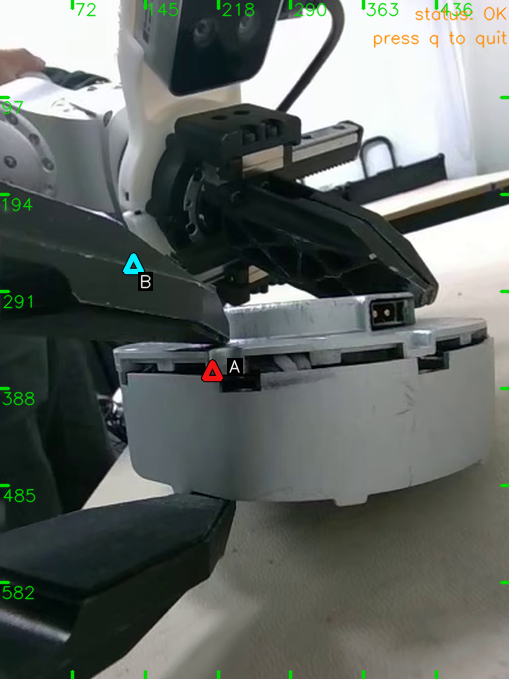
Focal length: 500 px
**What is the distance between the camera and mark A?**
0.09m

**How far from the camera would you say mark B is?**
0.07m

